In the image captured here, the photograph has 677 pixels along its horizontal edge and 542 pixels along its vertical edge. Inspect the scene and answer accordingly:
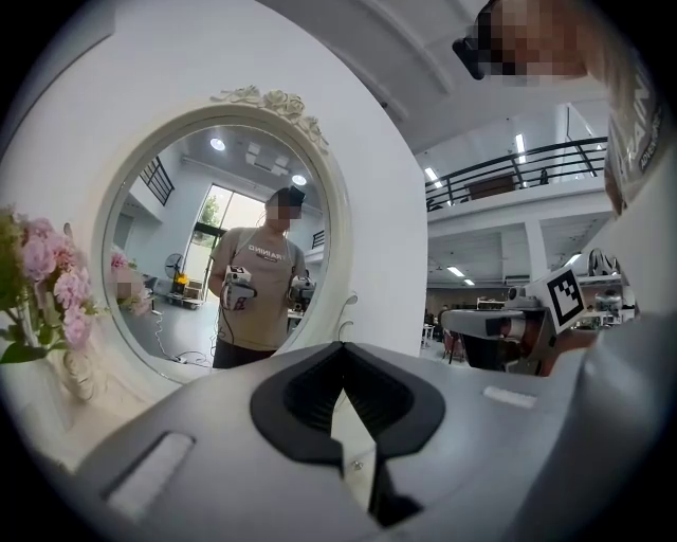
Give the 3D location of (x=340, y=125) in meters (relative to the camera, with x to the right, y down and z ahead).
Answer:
(-0.002, -0.486, 0.442)

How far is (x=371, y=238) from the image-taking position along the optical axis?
0.502m

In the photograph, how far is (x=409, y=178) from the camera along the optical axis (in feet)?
2.581

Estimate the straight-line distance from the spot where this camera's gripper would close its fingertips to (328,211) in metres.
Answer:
0.321

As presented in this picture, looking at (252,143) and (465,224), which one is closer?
(252,143)

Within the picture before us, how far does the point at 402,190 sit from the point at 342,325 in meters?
0.674

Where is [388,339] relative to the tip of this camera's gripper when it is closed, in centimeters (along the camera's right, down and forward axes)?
(16.9, 21.3, 43.7)

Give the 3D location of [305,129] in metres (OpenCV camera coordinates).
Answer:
(-0.085, -0.328, 0.307)

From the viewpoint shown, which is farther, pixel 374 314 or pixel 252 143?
pixel 374 314

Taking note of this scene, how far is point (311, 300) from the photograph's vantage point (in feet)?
1.094

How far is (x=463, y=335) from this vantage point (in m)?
0.163

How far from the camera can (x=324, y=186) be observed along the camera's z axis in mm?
362

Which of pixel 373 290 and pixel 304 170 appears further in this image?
pixel 373 290

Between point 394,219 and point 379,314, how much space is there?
0.373m

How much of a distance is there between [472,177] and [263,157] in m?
3.537

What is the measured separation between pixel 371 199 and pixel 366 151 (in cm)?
20.3

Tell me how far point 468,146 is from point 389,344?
4.193 metres

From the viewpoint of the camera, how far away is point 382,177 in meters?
0.578

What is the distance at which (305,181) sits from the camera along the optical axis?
1.179 feet

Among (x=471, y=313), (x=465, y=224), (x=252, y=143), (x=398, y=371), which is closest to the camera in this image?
(x=398, y=371)

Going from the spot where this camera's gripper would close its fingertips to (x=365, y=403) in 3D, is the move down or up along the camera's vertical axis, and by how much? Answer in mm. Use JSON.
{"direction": "down", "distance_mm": 26}

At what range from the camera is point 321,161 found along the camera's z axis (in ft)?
1.128

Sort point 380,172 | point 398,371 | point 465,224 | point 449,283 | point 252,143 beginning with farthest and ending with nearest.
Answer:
point 449,283 → point 465,224 → point 380,172 → point 252,143 → point 398,371

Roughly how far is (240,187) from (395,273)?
1.811ft

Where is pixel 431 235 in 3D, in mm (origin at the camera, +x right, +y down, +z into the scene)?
(1600, -562, 2590)

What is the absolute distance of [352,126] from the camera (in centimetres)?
48.5

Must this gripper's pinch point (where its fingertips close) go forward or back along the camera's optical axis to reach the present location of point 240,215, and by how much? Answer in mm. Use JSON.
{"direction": "forward", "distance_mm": 190}
